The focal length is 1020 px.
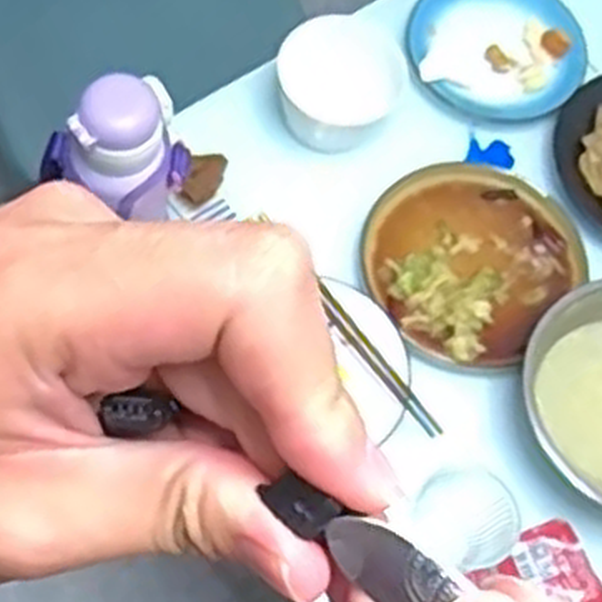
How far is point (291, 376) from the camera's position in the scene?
0.170m

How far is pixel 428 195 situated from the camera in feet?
3.276

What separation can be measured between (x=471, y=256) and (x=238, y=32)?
84.4 cm

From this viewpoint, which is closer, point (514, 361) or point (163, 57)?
point (514, 361)

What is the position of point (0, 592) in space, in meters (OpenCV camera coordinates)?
(-0.450, 0.438, 1.459)

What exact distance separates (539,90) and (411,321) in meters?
0.288

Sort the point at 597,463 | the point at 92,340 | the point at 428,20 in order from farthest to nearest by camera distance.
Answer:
the point at 428,20, the point at 597,463, the point at 92,340

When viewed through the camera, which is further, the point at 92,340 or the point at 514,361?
the point at 514,361

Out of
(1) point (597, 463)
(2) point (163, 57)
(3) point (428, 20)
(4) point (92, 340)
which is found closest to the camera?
(4) point (92, 340)

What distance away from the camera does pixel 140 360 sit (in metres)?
0.174

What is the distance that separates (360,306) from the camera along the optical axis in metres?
0.905

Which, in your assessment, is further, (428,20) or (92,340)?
(428,20)

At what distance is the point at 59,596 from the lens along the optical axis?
4.888 feet

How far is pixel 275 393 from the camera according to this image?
0.560ft

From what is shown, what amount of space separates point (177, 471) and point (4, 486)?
0.033 meters

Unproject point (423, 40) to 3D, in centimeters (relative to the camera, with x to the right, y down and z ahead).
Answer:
(11.4, -24.9, 107.3)

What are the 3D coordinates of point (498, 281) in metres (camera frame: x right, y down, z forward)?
(0.174, -0.014, 0.966)

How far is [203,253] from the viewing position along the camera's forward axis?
6.49 inches

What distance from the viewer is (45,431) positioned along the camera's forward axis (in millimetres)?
187

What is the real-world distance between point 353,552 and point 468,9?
3.219 feet

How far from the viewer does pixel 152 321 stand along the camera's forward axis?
0.167 m

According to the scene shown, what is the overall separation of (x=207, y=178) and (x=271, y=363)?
0.814 meters
